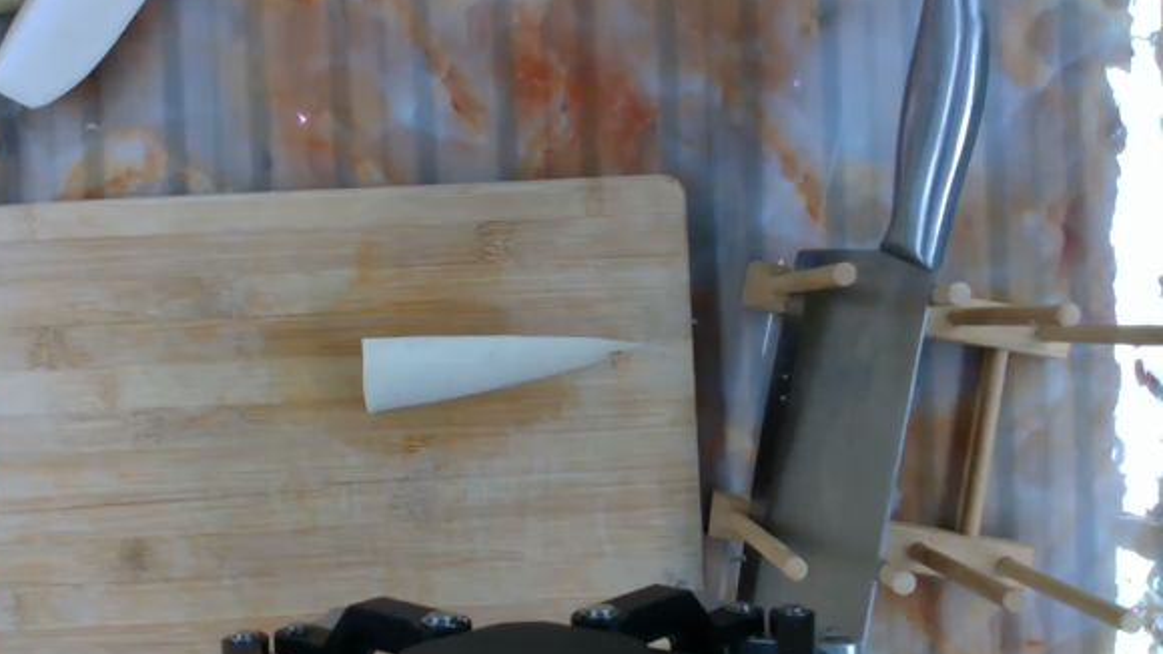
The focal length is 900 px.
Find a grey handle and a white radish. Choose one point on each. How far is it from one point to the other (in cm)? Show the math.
Grey handle: pixel (947, 81), depth ≈ 35.8 cm
White radish: pixel (426, 370), depth ≈ 40.5 cm
Difference across the image ≈ 23.9 cm
Depth difference = 40.5 - 35.8 = 4.7 cm
Total distance = sqrt(difference across the image^2 + depth difference^2) = sqrt(23.9^2 + 4.7^2) = 24.4 cm
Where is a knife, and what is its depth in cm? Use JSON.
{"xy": [849, 352], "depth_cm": 39.4}
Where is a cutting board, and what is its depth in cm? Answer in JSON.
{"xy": [215, 504], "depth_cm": 42.6}
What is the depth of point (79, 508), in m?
0.425
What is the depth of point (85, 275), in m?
0.425
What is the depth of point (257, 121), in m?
0.442
